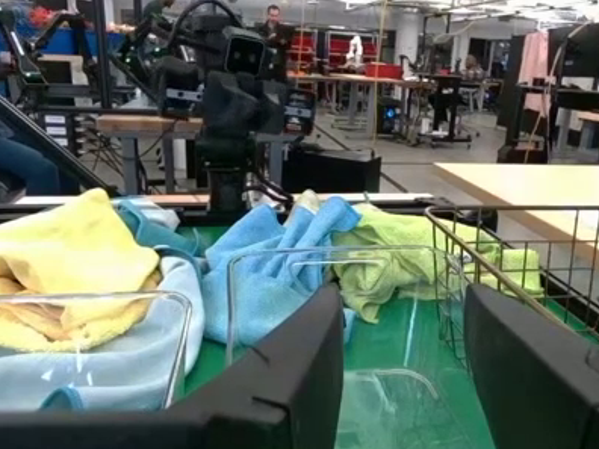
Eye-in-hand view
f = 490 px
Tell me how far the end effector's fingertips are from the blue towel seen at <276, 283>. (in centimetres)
38.6 centimetres

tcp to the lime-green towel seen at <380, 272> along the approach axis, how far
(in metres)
0.380 metres

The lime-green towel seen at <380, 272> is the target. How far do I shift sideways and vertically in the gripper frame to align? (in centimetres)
right 1.7 centimetres; down 16.8 centimetres

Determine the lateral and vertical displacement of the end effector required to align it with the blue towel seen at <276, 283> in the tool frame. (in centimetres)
left 8.7 centimetres; down 16.1 centimetres

